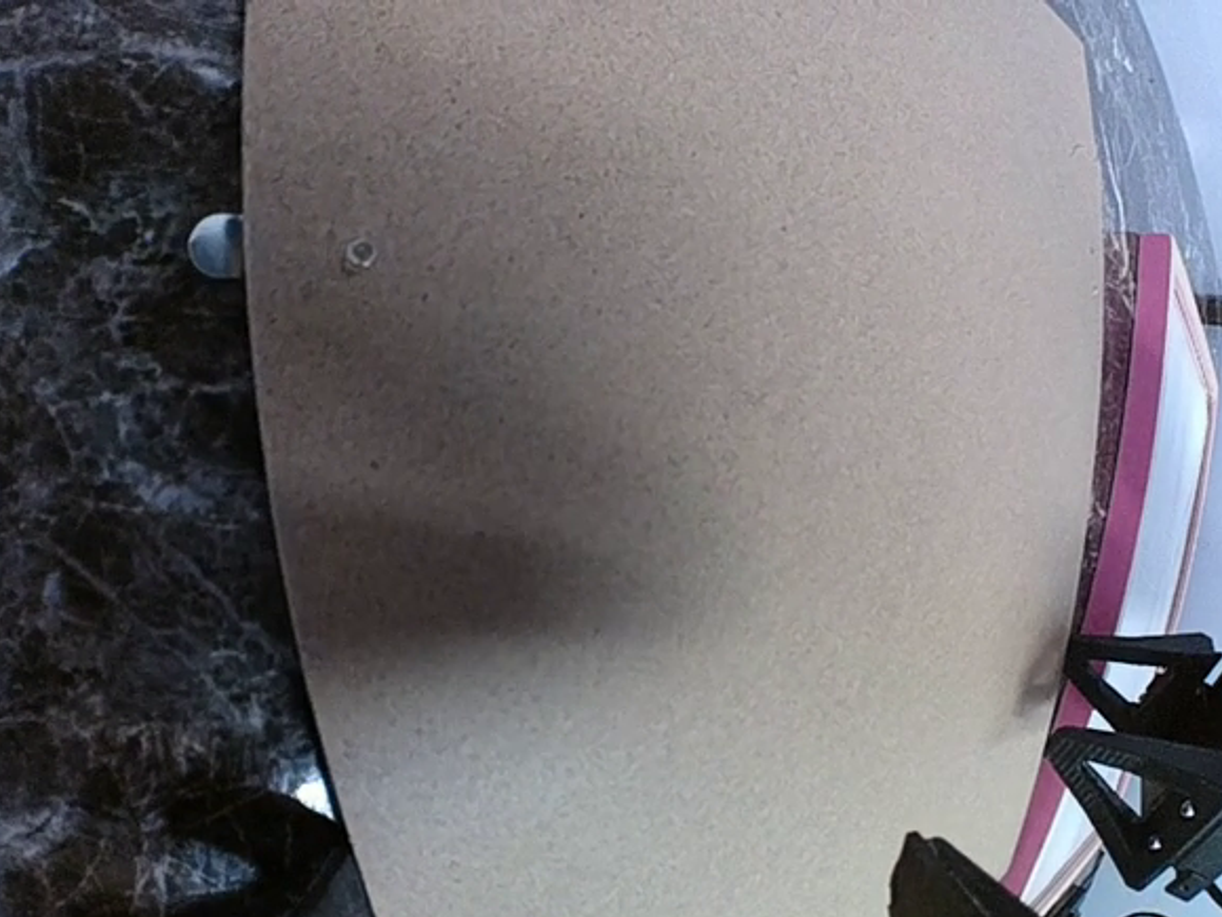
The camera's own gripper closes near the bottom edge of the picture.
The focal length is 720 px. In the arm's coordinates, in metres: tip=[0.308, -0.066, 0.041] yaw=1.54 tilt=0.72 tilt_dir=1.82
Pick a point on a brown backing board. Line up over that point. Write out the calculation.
Brown backing board: pixel (679, 452)
Where the gripper would land: (531, 810)
Gap right in the picture ≈ 0.031 m
Gap up in the picture ≈ 0.055 m
Picture right, in the arm's axes = (cos(yaw), sin(yaw)) = (cos(1.54), sin(1.54)) = (0.031, 1.000)
Picture up, in the arm's axes = (-sin(yaw), cos(yaw)) = (-1.000, 0.031)
Move = gap right × picture right + gap up × picture up = 0.031 × (0.031, 1.000) + 0.055 × (-1.000, 0.031) = (-0.054, 0.033) m
Target = tip + move = (0.308, -0.066) + (-0.054, 0.033) = (0.254, -0.033) m
Length of the move = √((-0.054)² + 0.033²) = 0.063 m
Already lined up (within 0.02 m)? 0.063 ≥ 0.02, so no
